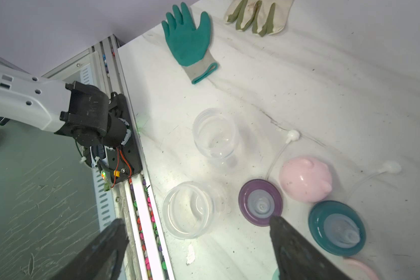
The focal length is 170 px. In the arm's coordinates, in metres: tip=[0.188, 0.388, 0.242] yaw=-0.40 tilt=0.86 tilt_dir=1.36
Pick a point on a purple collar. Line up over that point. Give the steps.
Purple collar: at (260, 202)
Spot straight below the gripper: (224, 209)
Gap right in the picture ~ 0.058 m
Gap up in the picture ~ 0.012 m
Picture right, in the arm's axes = (cos(yaw), sin(yaw)) = (cos(-0.40), sin(-0.40)) = (0.921, -0.389)
Picture up, in the arm's axes = (-sin(yaw), cos(yaw)) = (0.389, 0.921)
Move = gap right * picture right + gap up * picture up = 0.058 * (0.921, -0.389) + 0.012 * (0.389, 0.921) = (0.058, -0.012) m
Target = tip + move = (0.188, 0.388) + (0.058, -0.012) = (0.246, 0.376) m
Distance to move = sqrt(0.058**2 + (-0.012)**2) = 0.059 m
Lined up to begin with (within 0.02 m)? 0.059 >= 0.02, so no
